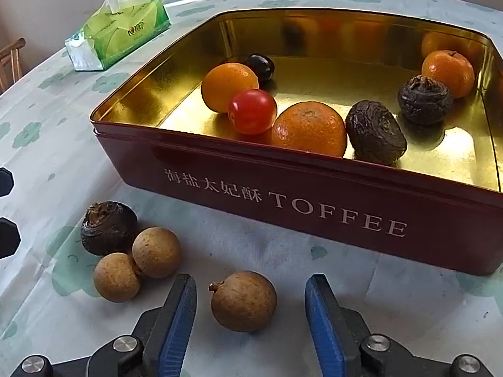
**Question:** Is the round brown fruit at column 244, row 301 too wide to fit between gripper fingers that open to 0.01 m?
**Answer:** Yes.

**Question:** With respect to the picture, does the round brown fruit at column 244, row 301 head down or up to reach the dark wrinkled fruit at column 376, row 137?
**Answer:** up

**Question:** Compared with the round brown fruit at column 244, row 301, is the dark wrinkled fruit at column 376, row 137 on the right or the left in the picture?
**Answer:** right

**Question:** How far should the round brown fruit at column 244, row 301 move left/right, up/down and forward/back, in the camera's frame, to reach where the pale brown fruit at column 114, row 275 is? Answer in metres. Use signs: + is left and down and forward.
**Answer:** 0.058, -0.004, 0.017

